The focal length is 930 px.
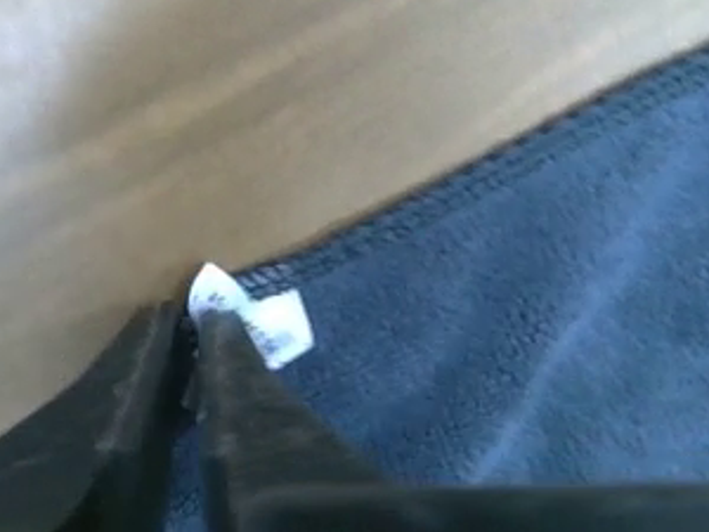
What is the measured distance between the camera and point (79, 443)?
0.088 metres

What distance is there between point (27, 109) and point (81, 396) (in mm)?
55

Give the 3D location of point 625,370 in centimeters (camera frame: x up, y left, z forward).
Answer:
(-1.7, -4.5, 16.5)

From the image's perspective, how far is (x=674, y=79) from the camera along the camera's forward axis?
151mm

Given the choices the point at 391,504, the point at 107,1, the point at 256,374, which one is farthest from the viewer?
the point at 107,1

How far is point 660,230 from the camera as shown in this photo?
0.517 feet

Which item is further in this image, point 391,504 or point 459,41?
point 459,41

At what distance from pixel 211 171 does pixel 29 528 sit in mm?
86

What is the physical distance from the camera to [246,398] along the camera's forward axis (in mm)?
102

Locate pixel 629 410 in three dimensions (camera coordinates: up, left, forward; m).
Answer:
(-0.024, -0.046, 0.168)

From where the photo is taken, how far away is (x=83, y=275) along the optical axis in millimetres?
145

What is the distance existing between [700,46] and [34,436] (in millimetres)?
116

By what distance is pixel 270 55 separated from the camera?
0.139 meters

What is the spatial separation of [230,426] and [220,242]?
0.057 metres

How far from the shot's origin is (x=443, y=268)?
154 mm

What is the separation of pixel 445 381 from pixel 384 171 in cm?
3.8

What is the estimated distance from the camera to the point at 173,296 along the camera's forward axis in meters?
0.148

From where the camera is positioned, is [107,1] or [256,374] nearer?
[256,374]

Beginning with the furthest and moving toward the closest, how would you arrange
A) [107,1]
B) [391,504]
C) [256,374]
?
[107,1] → [256,374] → [391,504]

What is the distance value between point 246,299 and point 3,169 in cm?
4.4

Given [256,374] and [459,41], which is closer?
[256,374]

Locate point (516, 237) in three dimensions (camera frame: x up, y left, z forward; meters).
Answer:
(0.005, -0.026, 0.154)

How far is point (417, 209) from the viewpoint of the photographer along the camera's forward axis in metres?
0.150
